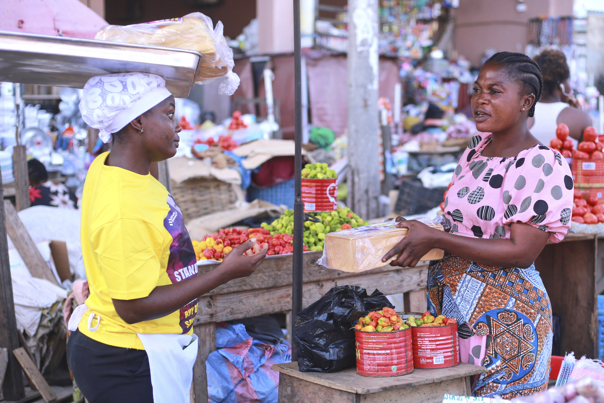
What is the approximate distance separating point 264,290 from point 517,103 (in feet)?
5.59

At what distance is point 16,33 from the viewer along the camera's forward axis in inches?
60.3

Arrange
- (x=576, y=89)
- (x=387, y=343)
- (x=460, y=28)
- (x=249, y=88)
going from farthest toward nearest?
(x=460, y=28) > (x=576, y=89) > (x=249, y=88) > (x=387, y=343)

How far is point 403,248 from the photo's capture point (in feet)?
6.33

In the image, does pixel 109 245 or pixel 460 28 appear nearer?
pixel 109 245

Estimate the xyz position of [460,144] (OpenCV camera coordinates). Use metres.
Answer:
(2.78, -1.00, 9.49)

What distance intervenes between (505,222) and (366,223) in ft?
5.91

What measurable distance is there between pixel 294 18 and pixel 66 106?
6.03 m

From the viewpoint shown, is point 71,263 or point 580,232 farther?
point 71,263

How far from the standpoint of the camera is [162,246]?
166 centimetres

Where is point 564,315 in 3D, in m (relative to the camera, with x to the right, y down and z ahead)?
(1.85, 0.80, 3.81)

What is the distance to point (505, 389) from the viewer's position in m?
2.06

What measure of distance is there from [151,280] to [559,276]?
3205 mm

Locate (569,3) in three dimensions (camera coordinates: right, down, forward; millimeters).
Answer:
(7569, -5594, 15281)

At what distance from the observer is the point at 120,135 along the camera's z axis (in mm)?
1747

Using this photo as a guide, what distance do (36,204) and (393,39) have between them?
10758mm

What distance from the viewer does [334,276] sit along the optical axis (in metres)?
3.27

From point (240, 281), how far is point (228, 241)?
11.6 inches

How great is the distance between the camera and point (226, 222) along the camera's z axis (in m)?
5.23

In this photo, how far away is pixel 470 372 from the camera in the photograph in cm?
201

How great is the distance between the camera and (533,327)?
2021mm

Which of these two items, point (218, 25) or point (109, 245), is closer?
point (109, 245)

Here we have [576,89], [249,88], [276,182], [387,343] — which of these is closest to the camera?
[387,343]
